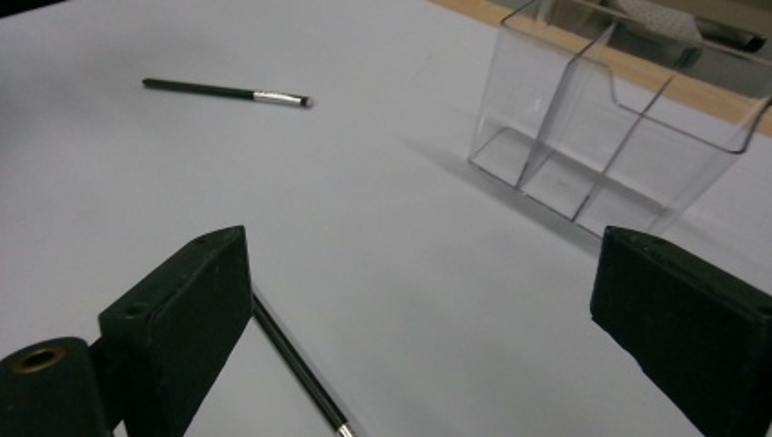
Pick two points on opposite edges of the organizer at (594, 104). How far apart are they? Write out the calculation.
True size ≈ 12.4 cm
Edges: (488, 81), (730, 164)
Size in the image = √((730 − 488)² + (164 − 81)²) = 256 px
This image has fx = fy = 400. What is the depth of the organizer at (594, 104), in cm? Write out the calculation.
Depth = focal length × true size ÷ size in the image = 400 × 12.4 ÷ 256 = 19.4 cm
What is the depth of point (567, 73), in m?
0.200
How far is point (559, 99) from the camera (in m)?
0.210
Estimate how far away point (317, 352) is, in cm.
19.9
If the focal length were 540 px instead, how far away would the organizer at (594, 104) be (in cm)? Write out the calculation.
Depth = focal length × true size ÷ size in the image = 540 × 12.4 ÷ 256 = 26.2 cm
